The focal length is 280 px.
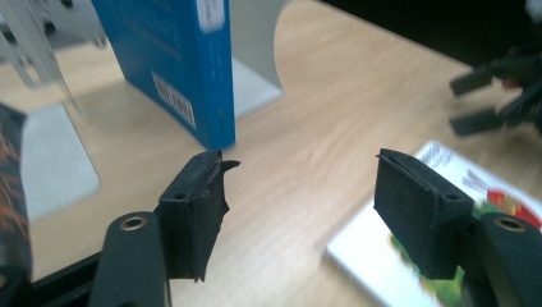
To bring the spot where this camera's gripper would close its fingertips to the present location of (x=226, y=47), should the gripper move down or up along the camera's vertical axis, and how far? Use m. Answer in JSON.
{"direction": "up", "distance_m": 0.084}

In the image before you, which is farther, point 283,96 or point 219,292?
point 283,96

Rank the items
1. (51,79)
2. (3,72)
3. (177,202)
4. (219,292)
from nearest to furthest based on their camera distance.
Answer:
(177,202), (219,292), (51,79), (3,72)

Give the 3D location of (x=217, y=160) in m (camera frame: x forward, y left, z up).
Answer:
(0.092, 0.018, -0.002)

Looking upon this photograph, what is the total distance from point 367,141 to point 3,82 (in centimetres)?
41.0

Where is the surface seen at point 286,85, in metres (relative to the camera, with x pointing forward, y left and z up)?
(0.355, -0.020, 0.088)

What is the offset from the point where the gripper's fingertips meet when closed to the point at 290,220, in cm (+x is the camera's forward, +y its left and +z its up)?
(11.3, -0.6, -4.7)

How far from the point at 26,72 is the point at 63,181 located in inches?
4.76

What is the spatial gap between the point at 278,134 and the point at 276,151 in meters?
0.02

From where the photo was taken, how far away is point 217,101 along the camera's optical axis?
0.23 m

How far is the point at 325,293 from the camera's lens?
7.51 inches

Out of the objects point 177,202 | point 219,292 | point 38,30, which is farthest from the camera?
point 38,30

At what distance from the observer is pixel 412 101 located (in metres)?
0.35

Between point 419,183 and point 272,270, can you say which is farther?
point 272,270

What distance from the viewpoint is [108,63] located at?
35.7cm

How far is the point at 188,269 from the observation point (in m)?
0.07

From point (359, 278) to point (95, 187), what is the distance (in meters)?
0.22

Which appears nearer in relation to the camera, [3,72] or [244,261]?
[244,261]

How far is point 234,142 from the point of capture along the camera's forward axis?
0.27 m

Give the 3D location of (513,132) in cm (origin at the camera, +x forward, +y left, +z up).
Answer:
(32.6, -28.6, 2.5)

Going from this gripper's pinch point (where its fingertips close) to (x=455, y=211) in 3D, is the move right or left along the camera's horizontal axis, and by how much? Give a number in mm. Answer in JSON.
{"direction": "right", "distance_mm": 35}

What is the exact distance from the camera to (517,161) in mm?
295

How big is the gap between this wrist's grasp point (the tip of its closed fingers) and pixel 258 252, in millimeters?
116

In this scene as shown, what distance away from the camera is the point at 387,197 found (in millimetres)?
90

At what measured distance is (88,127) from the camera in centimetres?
27.8

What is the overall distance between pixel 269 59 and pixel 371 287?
261mm
